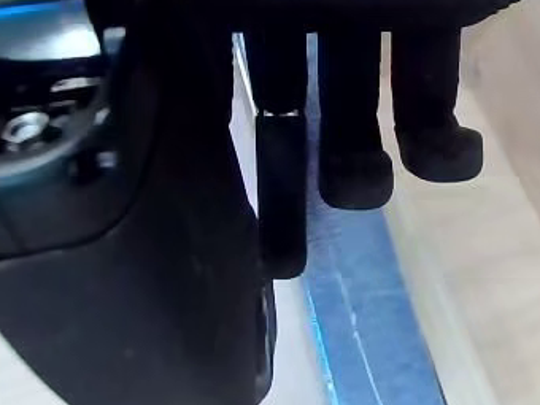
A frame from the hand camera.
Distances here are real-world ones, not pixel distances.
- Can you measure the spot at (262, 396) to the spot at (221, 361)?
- About 2.2 centimeters
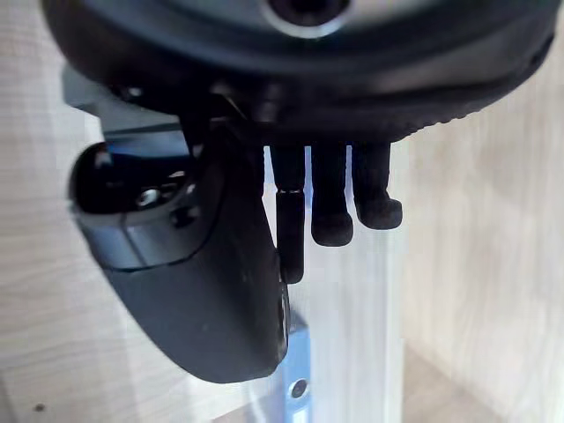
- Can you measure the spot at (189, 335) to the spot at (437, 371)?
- About 71.5 centimeters
